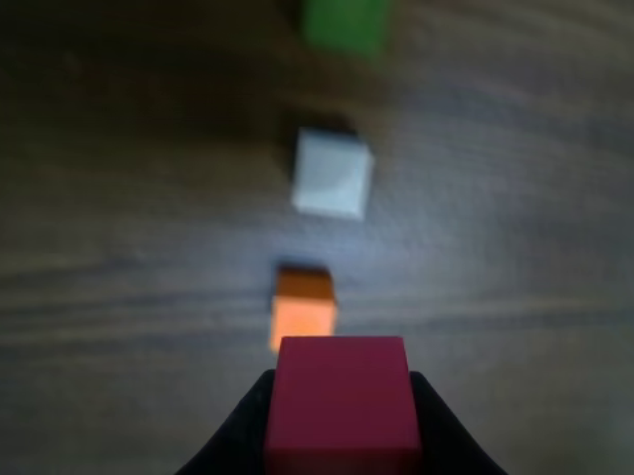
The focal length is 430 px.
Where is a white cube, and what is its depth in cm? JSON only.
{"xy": [333, 174], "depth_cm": 16.9}
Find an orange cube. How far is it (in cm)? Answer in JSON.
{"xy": [303, 313], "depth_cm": 17.7}
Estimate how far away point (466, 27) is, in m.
0.169
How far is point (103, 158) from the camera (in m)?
0.172
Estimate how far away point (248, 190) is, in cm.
18.3
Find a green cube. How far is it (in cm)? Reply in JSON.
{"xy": [345, 21], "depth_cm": 13.9}
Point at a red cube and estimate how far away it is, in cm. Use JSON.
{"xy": [338, 412], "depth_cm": 7.4}
